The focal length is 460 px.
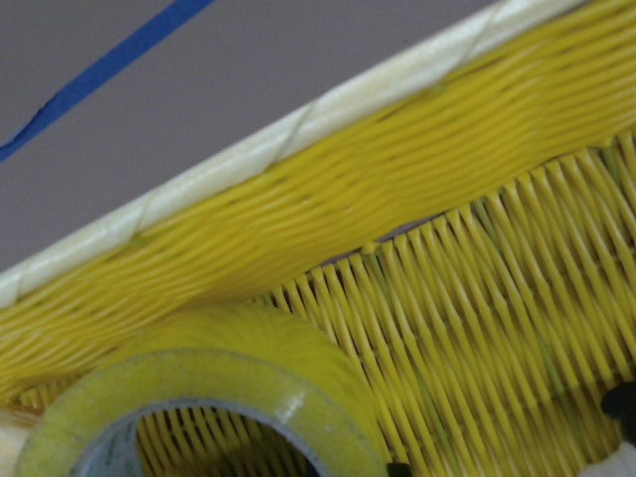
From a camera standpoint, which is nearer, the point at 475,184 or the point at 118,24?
the point at 475,184

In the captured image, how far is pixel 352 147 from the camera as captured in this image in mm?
127

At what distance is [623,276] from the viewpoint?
167 millimetres

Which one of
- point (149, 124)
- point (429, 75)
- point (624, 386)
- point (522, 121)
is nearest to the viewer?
point (429, 75)

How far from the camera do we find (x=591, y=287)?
170mm

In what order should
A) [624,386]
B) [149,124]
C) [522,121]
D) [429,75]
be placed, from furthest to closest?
[149,124], [624,386], [522,121], [429,75]

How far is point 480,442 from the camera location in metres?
0.177

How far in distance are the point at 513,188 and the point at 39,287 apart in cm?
16.5

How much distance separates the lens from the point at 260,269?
0.545 feet

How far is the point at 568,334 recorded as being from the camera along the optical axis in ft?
0.559

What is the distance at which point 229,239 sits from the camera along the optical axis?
14.3 cm

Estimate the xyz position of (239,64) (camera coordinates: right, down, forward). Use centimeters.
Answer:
(-3.3, -7.4, 19.6)

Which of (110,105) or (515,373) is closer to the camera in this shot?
(515,373)

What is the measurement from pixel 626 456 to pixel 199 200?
0.160 meters

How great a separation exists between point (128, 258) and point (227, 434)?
0.318 feet

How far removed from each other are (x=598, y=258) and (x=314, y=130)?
121mm

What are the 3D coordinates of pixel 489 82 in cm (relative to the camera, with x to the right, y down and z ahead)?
(4.5, -4.1, 12.1)

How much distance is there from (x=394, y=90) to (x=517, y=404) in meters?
0.129

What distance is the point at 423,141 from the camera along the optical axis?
13.2 cm

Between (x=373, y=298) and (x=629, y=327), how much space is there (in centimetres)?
9.3

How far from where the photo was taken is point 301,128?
12.1 centimetres

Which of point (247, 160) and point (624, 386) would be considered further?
point (624, 386)

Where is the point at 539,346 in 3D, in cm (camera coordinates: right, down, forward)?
(8.3, 4.1, 17.2)
